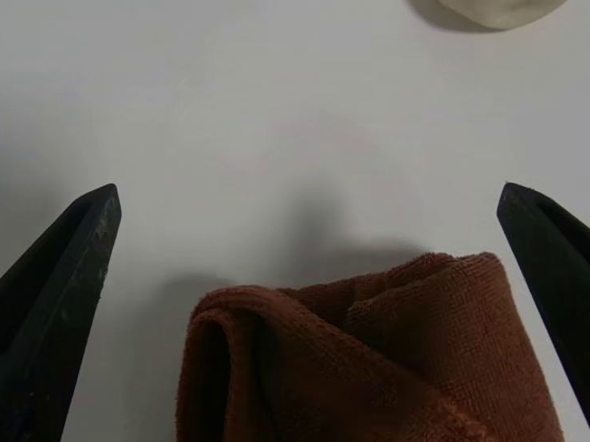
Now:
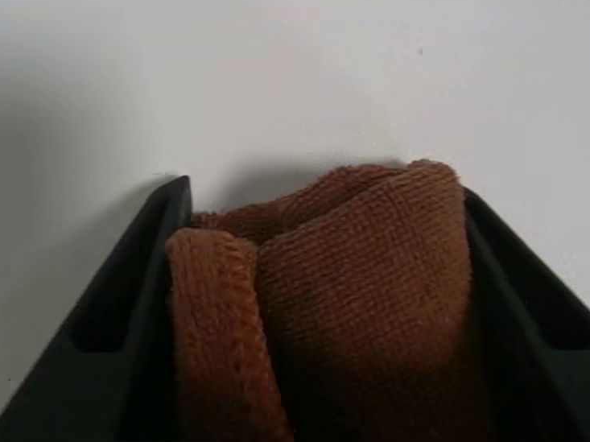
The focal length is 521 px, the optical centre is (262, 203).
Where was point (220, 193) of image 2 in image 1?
[277, 284]
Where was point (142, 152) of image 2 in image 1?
[228, 253]
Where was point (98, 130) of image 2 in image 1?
[200, 237]
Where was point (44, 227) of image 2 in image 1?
[163, 299]
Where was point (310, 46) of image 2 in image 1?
[339, 188]
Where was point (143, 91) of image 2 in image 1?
[230, 213]
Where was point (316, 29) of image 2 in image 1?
[344, 177]
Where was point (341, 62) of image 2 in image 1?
[360, 200]
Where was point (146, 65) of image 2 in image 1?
[233, 196]
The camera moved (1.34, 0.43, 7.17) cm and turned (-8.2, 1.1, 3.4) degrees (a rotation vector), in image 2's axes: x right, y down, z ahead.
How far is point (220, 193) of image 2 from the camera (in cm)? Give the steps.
Same point in image 1: (277, 284)
Lens distortion: small
Corrected for the turn = (277, 284) rotated by (8.2, -1.1, -3.4) degrees = (269, 208)
Shift in x = 269 - 220 = 49 px
Pixels from centre = 269 - 262 = 7 px
Depth = (focal length · move right - pixels from centre · move ahead) / shift = (521 · 1.34 - 7 · 7.17) / 49 = (698.14 - 50.19) / 49 = 647.95 / 49 = 13.2 cm
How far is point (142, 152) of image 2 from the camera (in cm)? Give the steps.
Same point in image 1: (228, 253)
Lens distortion: small
Corrected for the turn = (228, 253) rotated by (8.2, -1.1, -3.4) degrees = (219, 181)
Shift in x = 219 - 142 = 77 px
Pixels from centre = 219 - 262 = -43 px
Depth = (focal length · move right - pixels from centre · move ahead) / shift = (521 · 1.34 - (-43) · 7.17) / 77 = (698.14 - (-308.31)) / 77 = 1006.45 / 77 = 13.1 cm
